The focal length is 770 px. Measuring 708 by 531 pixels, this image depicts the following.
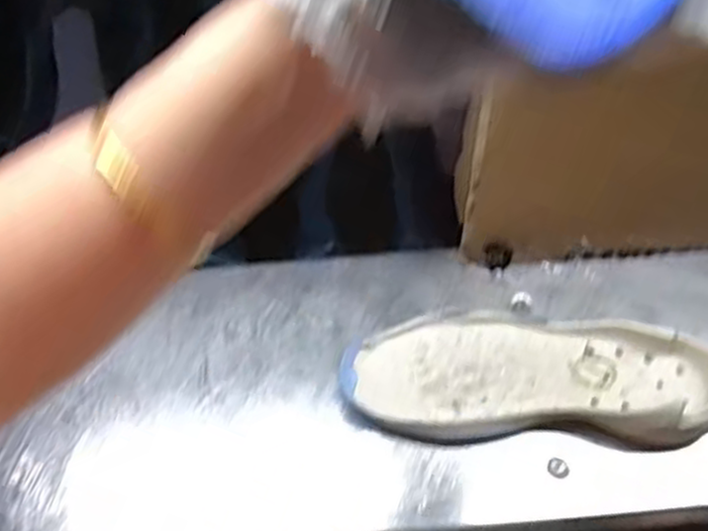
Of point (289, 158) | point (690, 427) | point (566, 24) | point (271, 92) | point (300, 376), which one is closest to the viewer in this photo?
point (566, 24)

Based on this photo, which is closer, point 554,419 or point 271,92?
point 271,92

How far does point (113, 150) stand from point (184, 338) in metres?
0.396

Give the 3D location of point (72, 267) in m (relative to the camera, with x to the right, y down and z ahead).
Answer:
(-0.097, 0.001, 0.265)

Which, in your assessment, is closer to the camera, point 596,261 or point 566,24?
point 566,24

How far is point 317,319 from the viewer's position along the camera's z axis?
0.647 meters

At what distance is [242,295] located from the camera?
65.9 cm

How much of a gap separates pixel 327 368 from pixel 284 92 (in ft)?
1.300

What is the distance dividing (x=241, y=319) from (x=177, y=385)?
0.075m

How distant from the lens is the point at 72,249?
261 millimetres

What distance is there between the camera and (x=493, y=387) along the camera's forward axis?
59.5 cm

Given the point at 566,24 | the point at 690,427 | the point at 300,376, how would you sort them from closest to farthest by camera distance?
the point at 566,24
the point at 690,427
the point at 300,376

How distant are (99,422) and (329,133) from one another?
405 mm

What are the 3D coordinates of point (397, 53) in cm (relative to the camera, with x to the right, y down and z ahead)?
(1.4, -6.9, 25.1)

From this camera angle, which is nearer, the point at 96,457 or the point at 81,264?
the point at 81,264

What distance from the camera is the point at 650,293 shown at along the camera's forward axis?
2.157 feet

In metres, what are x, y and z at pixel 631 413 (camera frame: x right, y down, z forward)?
(0.203, 0.108, 0.567)

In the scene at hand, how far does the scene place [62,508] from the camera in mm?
569

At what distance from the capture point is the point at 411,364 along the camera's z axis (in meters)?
0.609

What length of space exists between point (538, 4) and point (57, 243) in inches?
6.68

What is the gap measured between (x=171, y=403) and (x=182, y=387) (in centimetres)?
1.5

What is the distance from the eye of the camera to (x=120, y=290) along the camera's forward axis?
27.9 centimetres

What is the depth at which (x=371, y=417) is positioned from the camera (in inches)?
23.05
